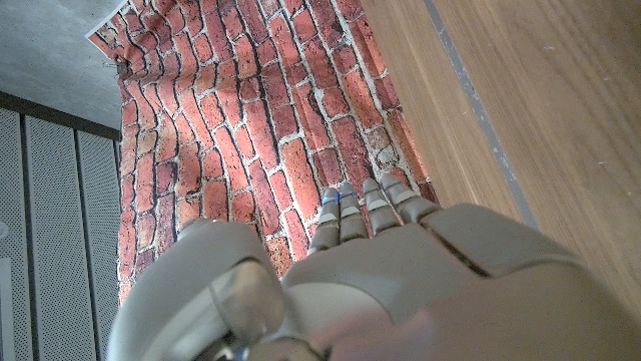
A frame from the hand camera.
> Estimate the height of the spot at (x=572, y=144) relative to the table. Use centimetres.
Around 0 cm
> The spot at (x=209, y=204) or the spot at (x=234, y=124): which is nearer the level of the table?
The spot at (x=234, y=124)
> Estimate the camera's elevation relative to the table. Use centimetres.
Around 16 cm
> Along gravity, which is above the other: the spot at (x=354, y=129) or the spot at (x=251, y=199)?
The spot at (x=251, y=199)
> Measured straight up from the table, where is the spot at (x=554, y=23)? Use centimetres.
Around 0 cm
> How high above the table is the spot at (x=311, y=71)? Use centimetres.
Around 18 cm
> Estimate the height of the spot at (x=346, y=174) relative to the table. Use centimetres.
Around 17 cm
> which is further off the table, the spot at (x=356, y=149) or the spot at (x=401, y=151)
The spot at (x=356, y=149)
